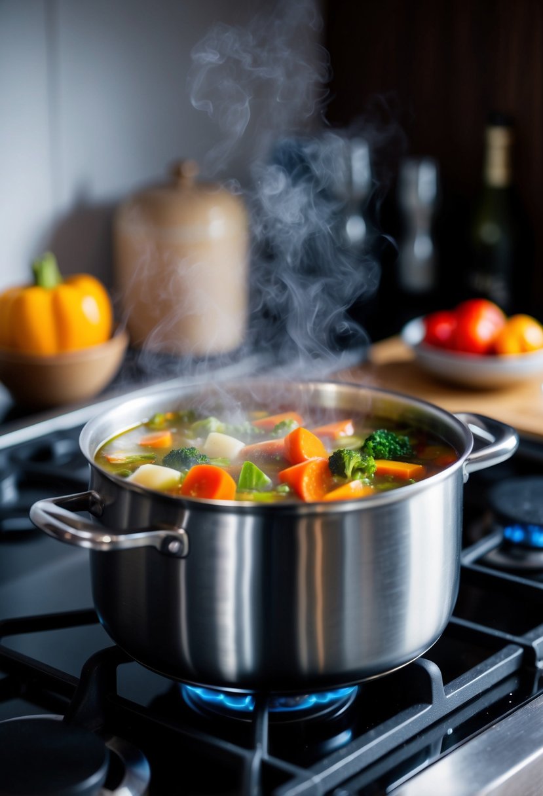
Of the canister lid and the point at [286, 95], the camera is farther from the point at [286, 95].
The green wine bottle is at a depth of 1.82 meters.
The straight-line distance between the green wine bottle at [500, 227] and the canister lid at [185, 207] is 0.41 meters.
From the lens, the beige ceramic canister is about 1.71 meters away.
